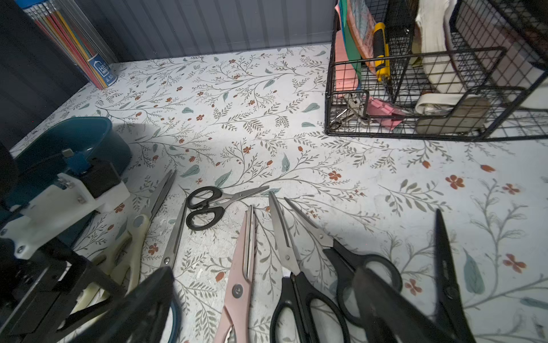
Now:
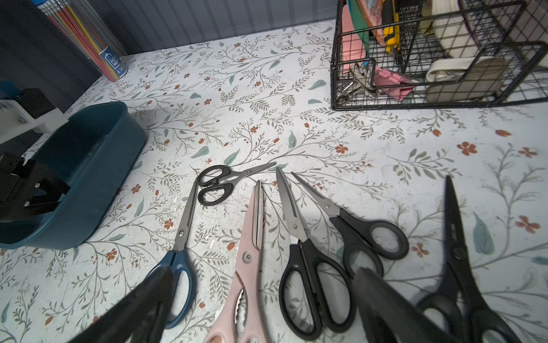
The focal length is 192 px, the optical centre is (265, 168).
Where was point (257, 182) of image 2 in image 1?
[249, 206]
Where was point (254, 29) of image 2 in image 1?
[249, 46]
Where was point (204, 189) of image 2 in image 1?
[193, 212]
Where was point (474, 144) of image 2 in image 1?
[461, 178]
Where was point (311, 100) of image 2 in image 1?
[305, 123]
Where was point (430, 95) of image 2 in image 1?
[419, 127]
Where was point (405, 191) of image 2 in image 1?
[397, 223]
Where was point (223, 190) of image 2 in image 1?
[213, 214]
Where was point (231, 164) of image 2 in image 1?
[222, 185]
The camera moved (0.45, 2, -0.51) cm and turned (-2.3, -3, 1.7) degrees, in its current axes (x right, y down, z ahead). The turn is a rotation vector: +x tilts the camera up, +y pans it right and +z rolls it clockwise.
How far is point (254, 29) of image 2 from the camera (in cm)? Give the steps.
Match in image 1: (249, 46)
Lens distortion: small, but non-square pixels can throw off triangulation
Estimated depth ≈ 52.0 cm
